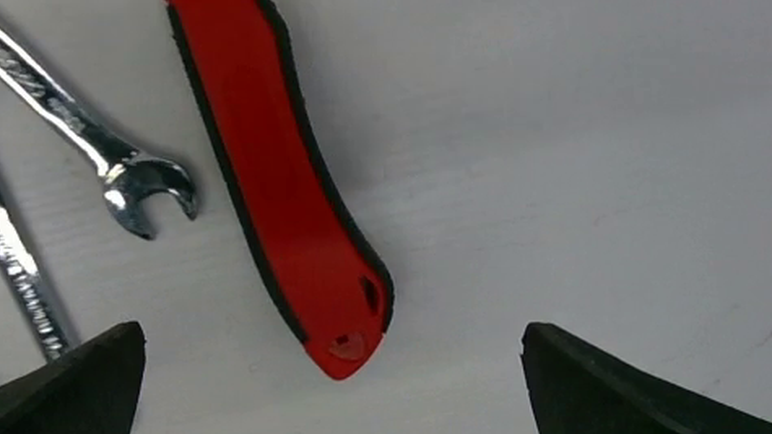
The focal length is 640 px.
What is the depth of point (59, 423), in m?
0.102
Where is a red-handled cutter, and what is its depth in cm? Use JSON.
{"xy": [325, 278], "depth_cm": 21.1}
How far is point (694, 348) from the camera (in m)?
0.277
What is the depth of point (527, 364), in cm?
14.5
